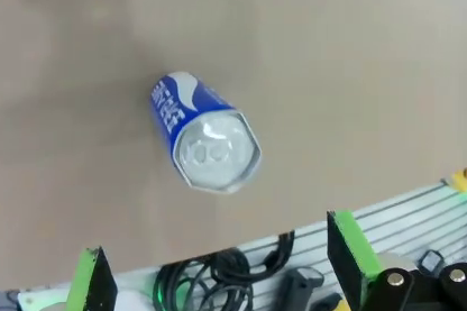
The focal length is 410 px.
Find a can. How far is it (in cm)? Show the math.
Position in the image: (203, 135)
Endpoints: (169, 148), (240, 113)
Size in pixels = √((240 − 169)² + (148 − 113)²) = 79 px
True size ≈ 4.5 cm
Distance from the camera = focal length × true size ÷ size in pixels = 410 × 4.5 ÷ 79 = 23.4 cm
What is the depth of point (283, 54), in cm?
37.2
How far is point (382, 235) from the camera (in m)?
0.62
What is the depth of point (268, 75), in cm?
37.3
